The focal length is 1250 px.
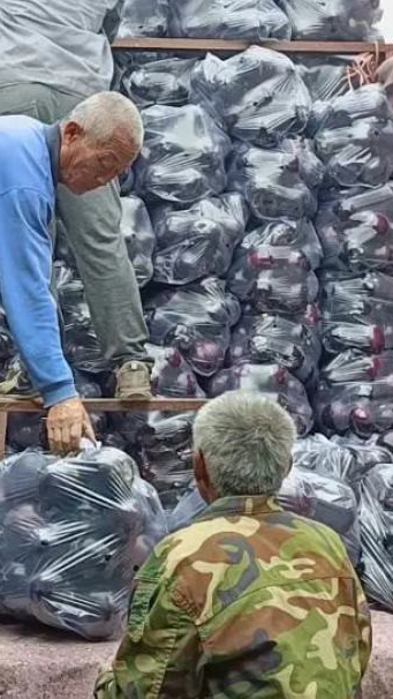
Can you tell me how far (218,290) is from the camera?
4607 millimetres

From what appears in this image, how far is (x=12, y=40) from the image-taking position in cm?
435

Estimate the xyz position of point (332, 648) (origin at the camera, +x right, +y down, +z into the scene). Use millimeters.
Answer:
(213, 469, 1957)

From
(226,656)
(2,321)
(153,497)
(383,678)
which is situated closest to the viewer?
(226,656)

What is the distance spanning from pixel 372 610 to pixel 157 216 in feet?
7.06

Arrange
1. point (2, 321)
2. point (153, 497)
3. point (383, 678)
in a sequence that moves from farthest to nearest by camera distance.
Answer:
point (2, 321) → point (153, 497) → point (383, 678)

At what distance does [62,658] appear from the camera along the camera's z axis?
226 centimetres

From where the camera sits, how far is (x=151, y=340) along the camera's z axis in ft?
14.9

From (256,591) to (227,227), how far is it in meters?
2.80

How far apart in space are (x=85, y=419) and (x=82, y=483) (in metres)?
0.46

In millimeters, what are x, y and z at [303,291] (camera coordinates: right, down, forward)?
(393, -213, 4643)

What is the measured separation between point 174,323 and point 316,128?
3.13 ft

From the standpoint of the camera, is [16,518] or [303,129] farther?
[303,129]

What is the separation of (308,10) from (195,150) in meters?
0.93

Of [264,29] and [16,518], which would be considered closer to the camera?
[16,518]

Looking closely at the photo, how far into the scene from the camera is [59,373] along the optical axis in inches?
118

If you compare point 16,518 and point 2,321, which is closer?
point 16,518

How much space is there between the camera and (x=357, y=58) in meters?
5.07

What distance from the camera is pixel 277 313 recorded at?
4.62 meters

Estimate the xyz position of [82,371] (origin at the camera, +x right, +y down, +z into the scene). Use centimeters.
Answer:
(-40, 8, 432)

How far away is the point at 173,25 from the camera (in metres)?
5.11

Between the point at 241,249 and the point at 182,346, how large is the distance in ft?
1.46

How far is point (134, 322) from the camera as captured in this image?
4.17 m
